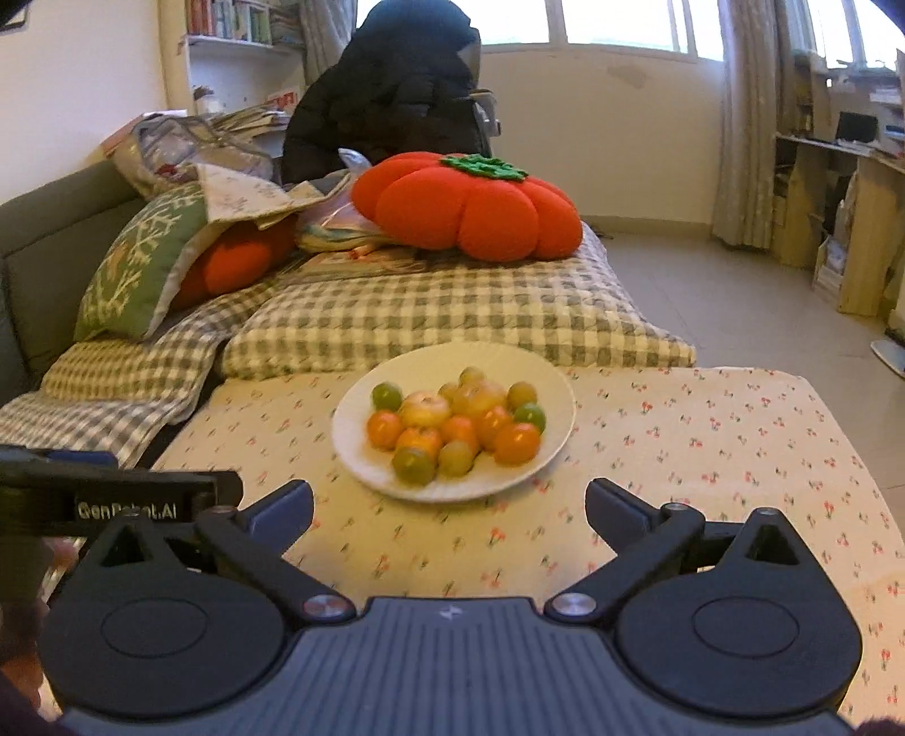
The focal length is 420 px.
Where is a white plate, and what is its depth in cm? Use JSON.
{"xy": [425, 369], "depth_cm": 44.0}
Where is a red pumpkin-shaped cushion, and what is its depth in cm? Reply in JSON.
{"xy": [482, 205], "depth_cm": 52.8}
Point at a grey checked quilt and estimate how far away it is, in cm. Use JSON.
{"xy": [570, 310], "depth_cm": 47.1}
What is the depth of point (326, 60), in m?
1.675
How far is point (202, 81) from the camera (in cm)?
118.1
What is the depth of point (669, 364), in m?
0.452
